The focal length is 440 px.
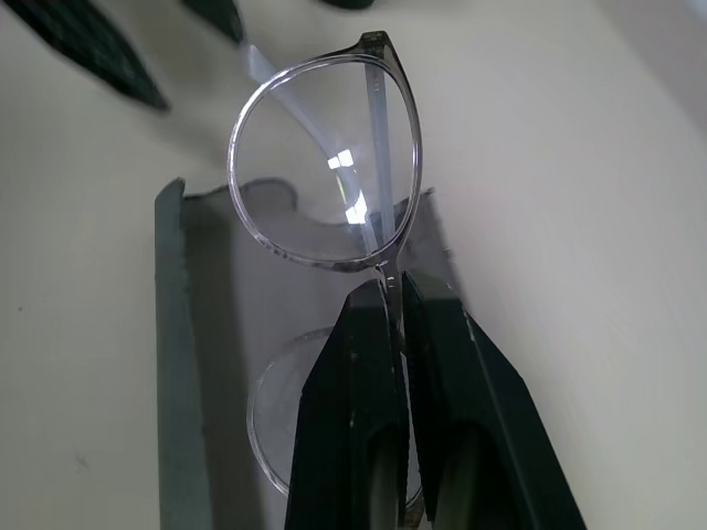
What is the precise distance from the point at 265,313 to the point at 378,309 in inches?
4.36

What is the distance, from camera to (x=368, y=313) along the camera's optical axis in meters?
0.076

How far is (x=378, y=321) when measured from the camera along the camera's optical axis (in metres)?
0.074

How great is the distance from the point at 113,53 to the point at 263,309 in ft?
0.361

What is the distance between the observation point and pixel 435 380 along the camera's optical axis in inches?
2.50

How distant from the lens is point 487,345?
2.73 inches

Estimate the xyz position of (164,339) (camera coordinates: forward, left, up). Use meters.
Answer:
(0.157, 0.067, -0.027)

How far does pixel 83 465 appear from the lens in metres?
0.141

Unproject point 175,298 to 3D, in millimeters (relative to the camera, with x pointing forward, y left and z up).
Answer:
(163, 65, -13)

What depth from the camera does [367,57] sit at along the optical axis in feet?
0.323

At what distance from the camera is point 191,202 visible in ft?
0.609

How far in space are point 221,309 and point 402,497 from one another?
0.408ft

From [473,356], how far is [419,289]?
1.9 centimetres

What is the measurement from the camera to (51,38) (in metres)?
0.147
